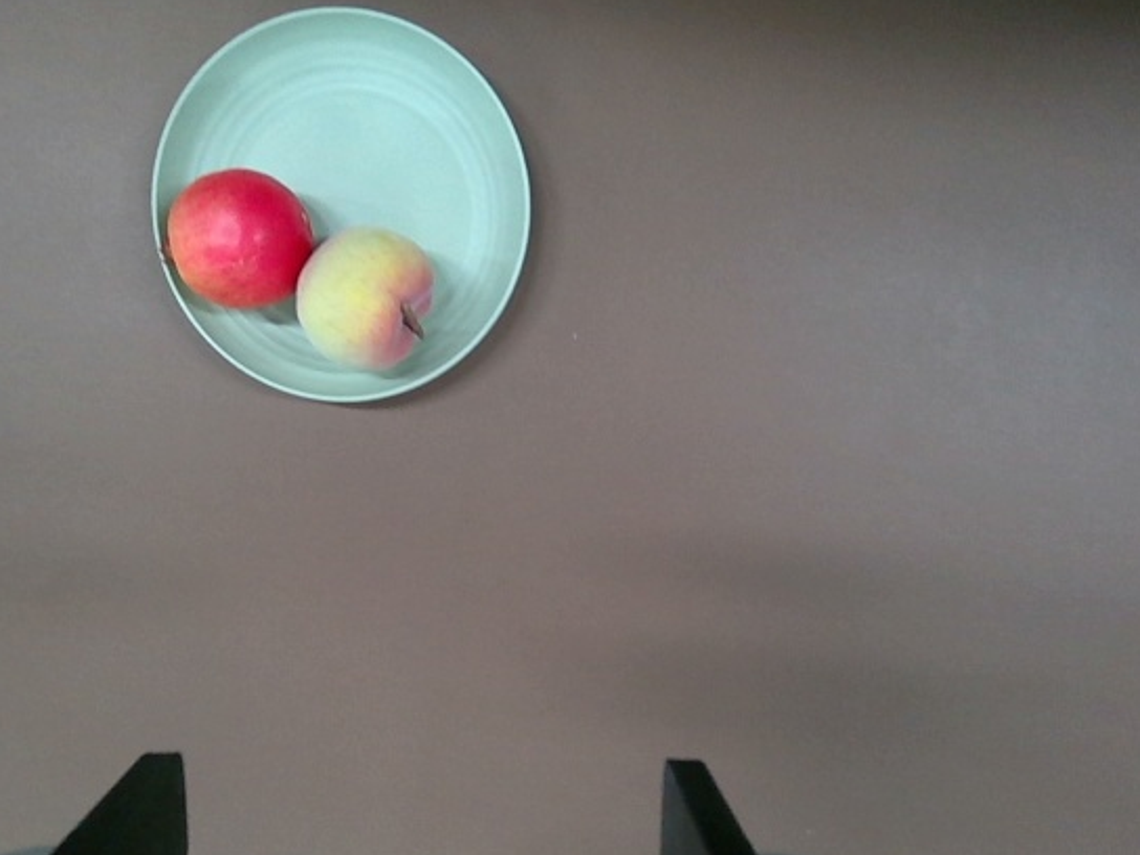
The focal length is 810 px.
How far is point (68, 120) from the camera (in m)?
0.50
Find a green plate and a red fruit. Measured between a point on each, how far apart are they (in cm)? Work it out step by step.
Green plate: at (386, 124), depth ≈ 49.2 cm
Red fruit: at (237, 237), depth ≈ 44.0 cm
Gap in the image plane ≈ 11.3 cm
Depth gap = 49.2 - 44.0 = 5.2 cm
Straight-line distance = sqrt(gap in the image plane^2 + depth gap^2) = sqrt(11.3^2 + 5.2^2) = 12.4 cm
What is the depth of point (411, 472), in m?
0.53
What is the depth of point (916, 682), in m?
0.53
